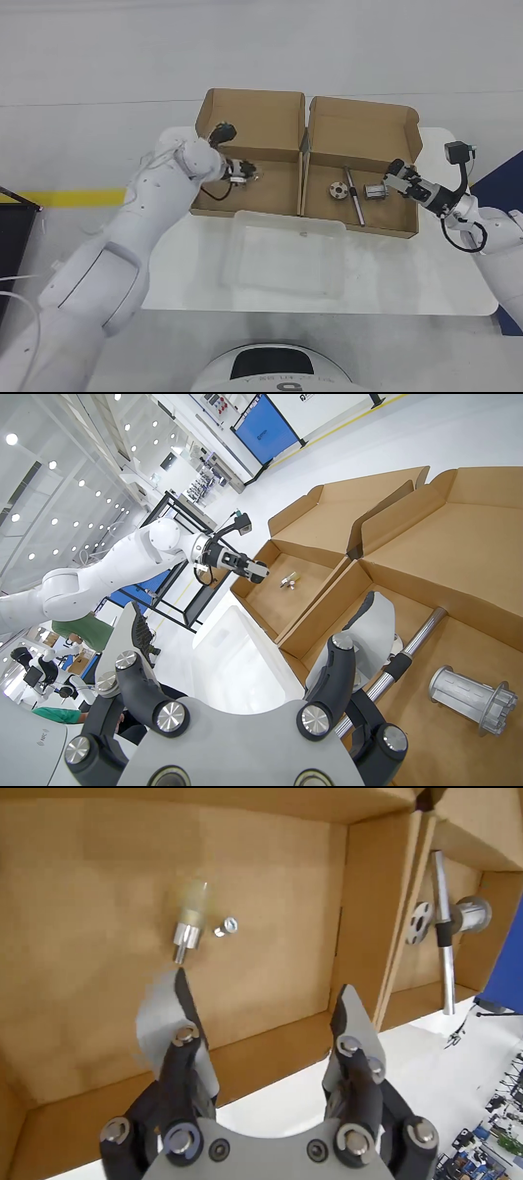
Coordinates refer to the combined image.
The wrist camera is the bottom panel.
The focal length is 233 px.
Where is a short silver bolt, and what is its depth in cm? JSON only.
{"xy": [227, 925], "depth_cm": 18.0}
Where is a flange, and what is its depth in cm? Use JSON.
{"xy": [472, 915], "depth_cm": 31.5}
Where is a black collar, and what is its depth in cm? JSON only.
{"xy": [444, 937], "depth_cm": 30.2}
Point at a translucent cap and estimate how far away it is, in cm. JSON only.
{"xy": [189, 921], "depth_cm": 15.9}
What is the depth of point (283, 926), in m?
0.22
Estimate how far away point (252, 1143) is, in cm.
6.0
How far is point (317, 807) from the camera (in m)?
0.17
